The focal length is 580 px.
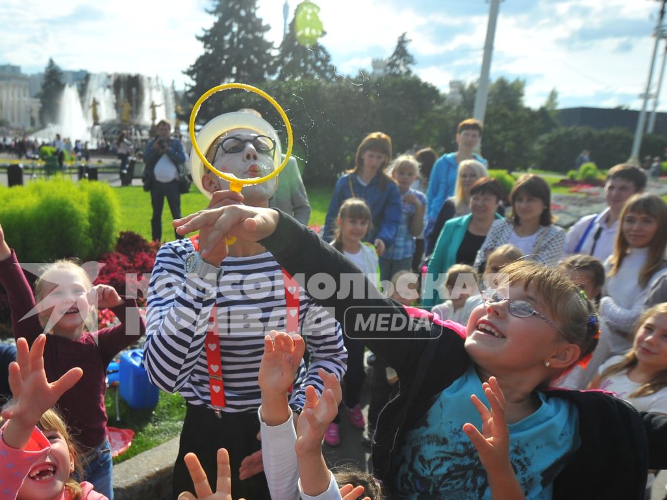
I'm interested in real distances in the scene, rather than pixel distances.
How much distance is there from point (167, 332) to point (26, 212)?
5.93m

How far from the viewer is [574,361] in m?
1.77

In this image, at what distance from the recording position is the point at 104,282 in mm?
6360

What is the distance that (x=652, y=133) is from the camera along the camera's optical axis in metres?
55.5

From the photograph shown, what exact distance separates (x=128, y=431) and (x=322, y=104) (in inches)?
109

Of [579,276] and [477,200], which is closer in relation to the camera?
[579,276]

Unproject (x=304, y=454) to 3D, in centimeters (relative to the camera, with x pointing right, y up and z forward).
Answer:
(-7, -51, 141)

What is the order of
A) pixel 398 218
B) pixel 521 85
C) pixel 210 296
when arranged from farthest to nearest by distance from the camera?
1. pixel 521 85
2. pixel 398 218
3. pixel 210 296

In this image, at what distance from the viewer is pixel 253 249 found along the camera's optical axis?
7.03 ft

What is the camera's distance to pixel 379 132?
18.8ft

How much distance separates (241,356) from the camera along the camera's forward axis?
2082mm

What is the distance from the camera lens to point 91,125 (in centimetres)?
3804

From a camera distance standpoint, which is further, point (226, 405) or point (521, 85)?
point (521, 85)

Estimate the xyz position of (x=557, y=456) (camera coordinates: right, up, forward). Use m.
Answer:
(0.59, -0.56, 1.60)

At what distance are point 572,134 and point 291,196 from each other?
45.7 meters

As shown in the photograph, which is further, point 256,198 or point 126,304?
point 126,304

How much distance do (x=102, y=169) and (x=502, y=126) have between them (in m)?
21.0

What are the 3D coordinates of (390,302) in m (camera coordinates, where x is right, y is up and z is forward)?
(0.16, -0.16, 1.79)

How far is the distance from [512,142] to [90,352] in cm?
3315

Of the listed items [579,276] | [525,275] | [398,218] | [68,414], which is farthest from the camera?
[398,218]

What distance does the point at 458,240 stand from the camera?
5.02m

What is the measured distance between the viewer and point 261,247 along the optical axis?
79.3 inches

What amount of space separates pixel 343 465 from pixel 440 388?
21.3 inches
